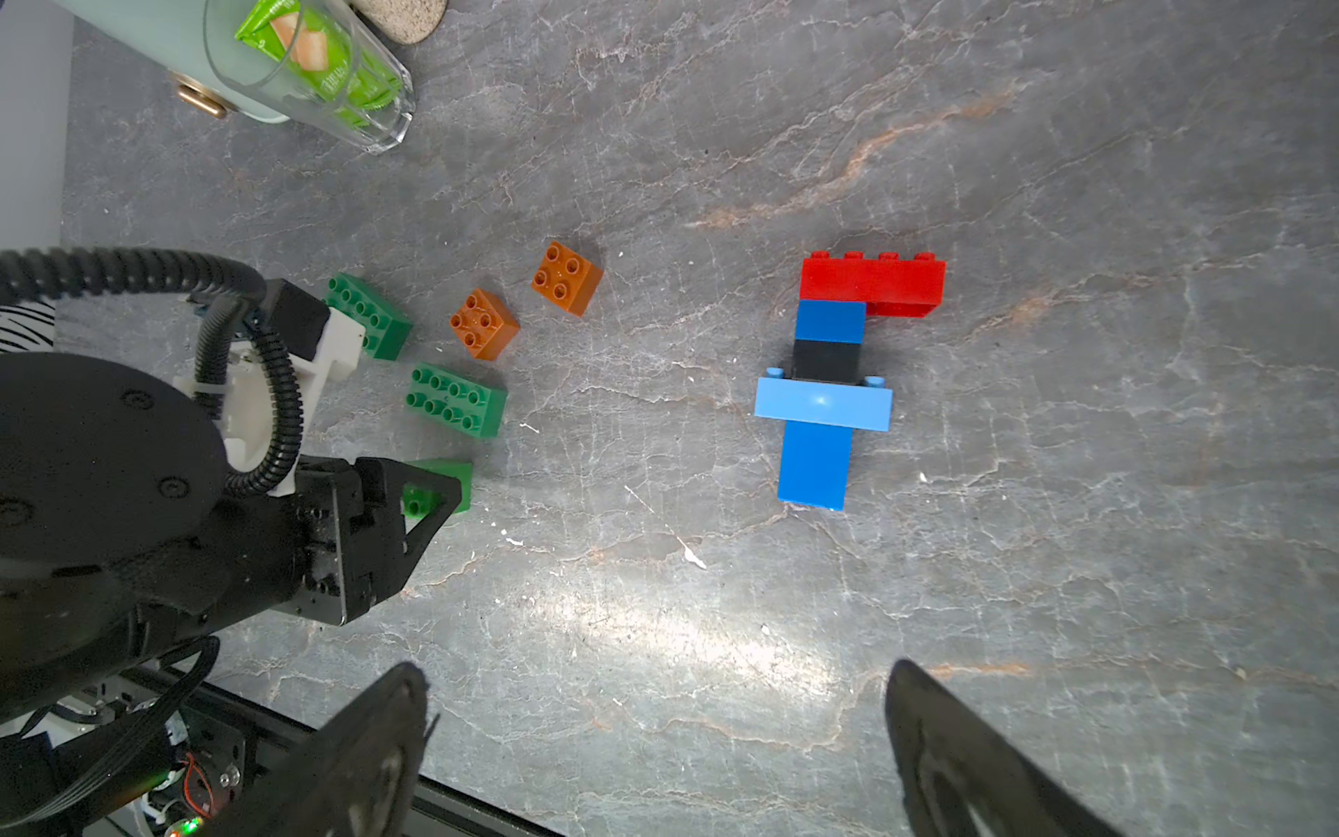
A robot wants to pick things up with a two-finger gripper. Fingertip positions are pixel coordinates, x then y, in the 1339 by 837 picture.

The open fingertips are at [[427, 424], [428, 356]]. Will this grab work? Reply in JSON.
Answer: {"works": true}

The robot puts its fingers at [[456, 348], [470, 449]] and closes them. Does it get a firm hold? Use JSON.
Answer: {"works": true}

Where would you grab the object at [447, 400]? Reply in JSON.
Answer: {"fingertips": [[451, 437], [470, 359]]}

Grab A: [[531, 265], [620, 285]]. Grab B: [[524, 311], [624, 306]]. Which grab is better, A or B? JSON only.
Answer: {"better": "A", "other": "slips"}

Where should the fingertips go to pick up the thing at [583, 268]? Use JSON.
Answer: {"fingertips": [[538, 257], [604, 307]]}

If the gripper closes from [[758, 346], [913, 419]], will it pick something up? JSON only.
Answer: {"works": true}

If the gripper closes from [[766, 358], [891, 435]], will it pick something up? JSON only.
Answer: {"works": true}

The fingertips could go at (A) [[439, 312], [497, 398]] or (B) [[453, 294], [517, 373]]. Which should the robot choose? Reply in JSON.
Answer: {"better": "B", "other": "slips"}

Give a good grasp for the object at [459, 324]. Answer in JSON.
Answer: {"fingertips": [[464, 356], [515, 295]]}

